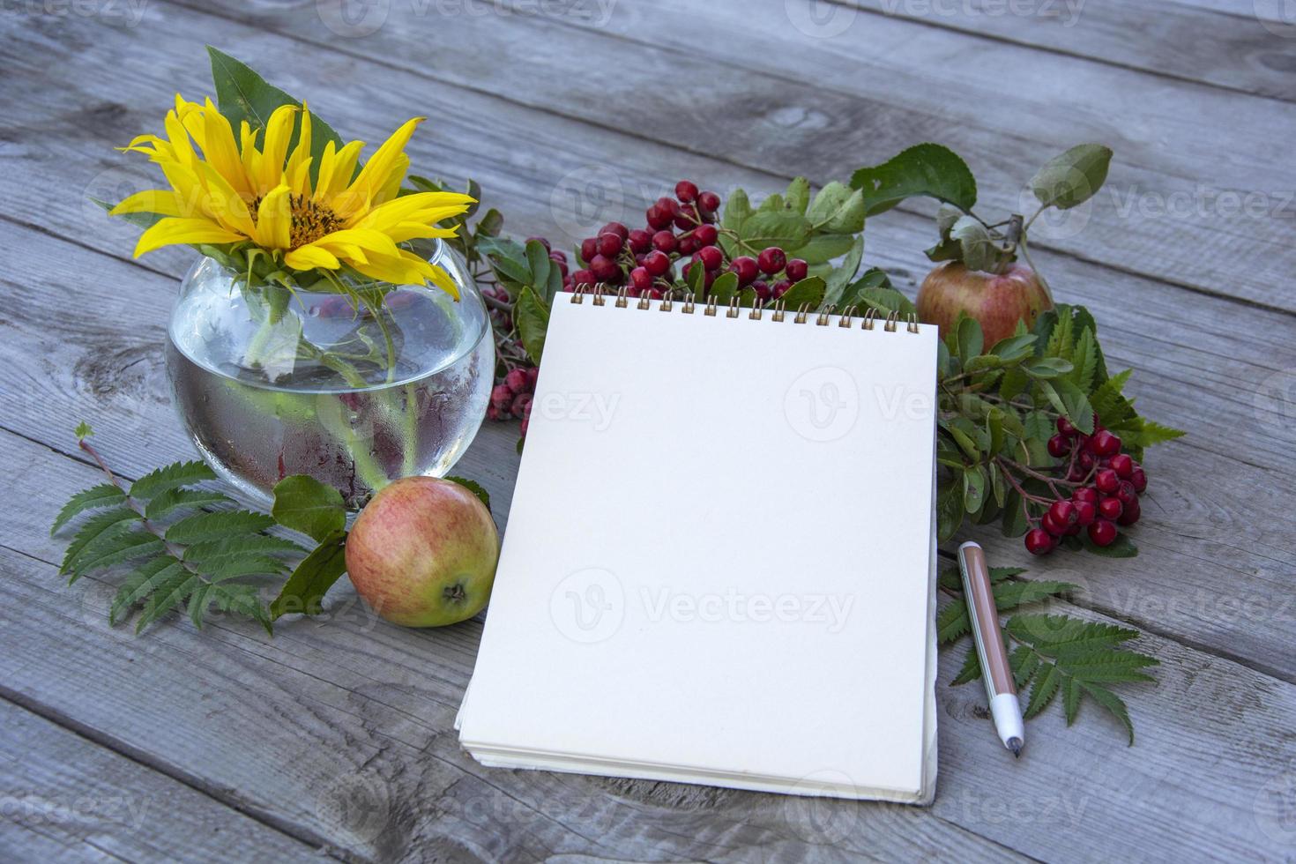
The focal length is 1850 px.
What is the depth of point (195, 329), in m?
0.710
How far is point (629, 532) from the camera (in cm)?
69.9
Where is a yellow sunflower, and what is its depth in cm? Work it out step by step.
Location: (291, 195)
Endpoints: (122, 148), (454, 231)
Apparent size = √((454 - 122)² + (231 - 148)²) = 342 px
Real size ≈ 12.3 cm
Distance = focal length · real size / apparent size = 1850 · 12.3 / 342 = 66.5 cm
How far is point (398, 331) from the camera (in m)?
0.709
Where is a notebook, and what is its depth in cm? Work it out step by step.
Location: (721, 554)
Endpoints: (674, 778), (767, 312)
Apparent size = √((767 - 674)² + (778 - 312)²) = 475 px
Real size ≈ 17.7 cm
Distance = focal length · real size / apparent size = 1850 · 17.7 / 475 = 68.9 cm
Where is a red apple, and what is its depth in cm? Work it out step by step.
Location: (424, 552)
Endpoints: (346, 551), (498, 554)
Apparent size = √((498 - 346)² + (554 - 551)²) = 152 px
Real size ≈ 5.6 cm
Distance = focal length · real size / apparent size = 1850 · 5.6 / 152 = 68.2 cm
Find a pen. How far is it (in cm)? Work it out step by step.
Location: (990, 646)
Endpoints: (967, 543), (1016, 756)
Apparent size = √((1016 - 967)² + (756 - 543)²) = 219 px
Real size ≈ 8.1 cm
Distance = focal length · real size / apparent size = 1850 · 8.1 / 219 = 68.4 cm
